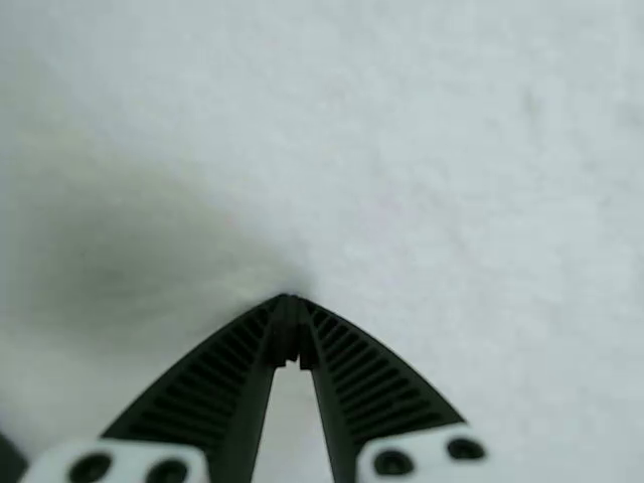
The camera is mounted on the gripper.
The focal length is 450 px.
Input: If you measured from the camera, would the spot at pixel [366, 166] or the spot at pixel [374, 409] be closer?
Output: The spot at pixel [374, 409].
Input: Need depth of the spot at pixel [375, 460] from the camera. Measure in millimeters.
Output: 75 millimeters.
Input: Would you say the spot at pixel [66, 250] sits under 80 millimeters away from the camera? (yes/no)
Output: No.
